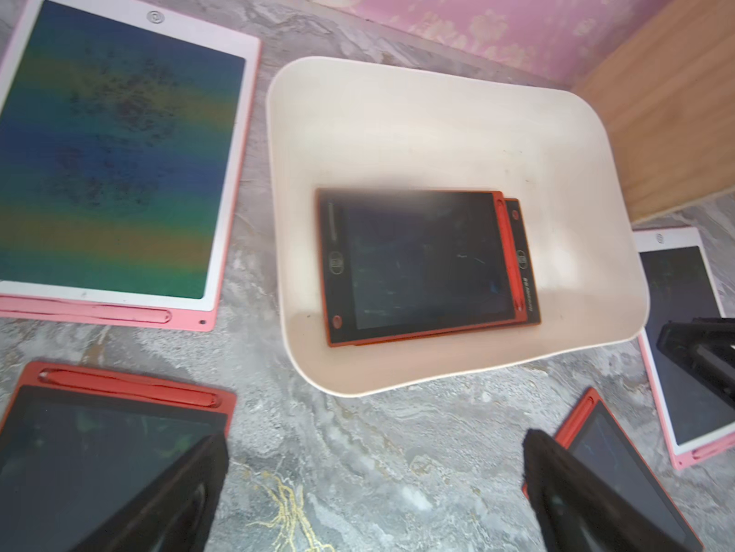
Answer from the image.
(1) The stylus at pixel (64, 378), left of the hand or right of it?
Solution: left
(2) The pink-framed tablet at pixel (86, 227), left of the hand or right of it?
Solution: left
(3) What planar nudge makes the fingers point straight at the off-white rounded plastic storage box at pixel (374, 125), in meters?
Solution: left: 0.001 and up: 0.069
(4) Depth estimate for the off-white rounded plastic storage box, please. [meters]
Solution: 0.331
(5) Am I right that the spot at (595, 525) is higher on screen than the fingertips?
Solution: no
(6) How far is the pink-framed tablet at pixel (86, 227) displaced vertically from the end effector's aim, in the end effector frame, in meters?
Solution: up: 0.006
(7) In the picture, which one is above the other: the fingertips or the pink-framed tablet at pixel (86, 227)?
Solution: the pink-framed tablet at pixel (86, 227)
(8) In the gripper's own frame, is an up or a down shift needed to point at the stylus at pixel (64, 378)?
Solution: down
